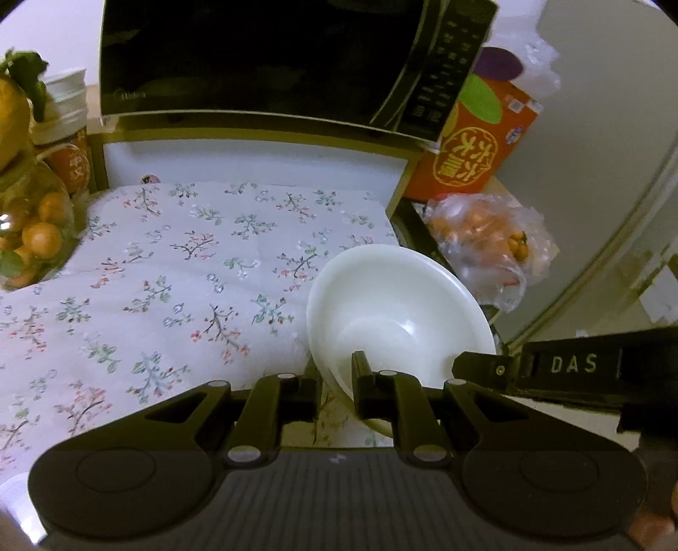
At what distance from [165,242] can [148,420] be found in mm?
296

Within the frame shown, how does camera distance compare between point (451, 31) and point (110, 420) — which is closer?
point (110, 420)

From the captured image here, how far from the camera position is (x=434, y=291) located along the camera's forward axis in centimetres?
19.7

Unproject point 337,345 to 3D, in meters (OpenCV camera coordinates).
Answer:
(0.001, 0.033, 0.178)

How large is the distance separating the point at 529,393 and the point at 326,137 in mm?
409

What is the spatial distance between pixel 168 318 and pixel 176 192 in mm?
193

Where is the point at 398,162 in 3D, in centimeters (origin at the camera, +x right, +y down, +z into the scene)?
(10.3, -20.3, 47.8)

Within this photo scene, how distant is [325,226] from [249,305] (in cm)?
16.3

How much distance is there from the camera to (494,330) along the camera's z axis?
0.817m

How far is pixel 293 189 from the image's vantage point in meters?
0.438

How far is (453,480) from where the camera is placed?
4.9 cm

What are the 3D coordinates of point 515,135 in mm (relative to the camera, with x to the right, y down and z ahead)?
(408, -343, 568)

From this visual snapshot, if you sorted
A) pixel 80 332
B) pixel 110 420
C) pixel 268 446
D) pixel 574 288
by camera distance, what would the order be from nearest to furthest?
pixel 268 446 → pixel 110 420 → pixel 80 332 → pixel 574 288

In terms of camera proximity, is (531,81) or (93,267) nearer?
(93,267)

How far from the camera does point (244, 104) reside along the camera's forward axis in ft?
0.987

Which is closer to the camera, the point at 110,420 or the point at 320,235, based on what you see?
the point at 110,420

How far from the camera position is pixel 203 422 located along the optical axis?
69 millimetres

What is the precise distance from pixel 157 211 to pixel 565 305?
2.665 ft

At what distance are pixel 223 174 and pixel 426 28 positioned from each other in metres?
0.332

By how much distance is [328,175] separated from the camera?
461mm

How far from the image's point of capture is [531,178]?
0.616m

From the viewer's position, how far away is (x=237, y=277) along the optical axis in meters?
0.310

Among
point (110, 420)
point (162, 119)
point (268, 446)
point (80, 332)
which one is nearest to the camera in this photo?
point (268, 446)
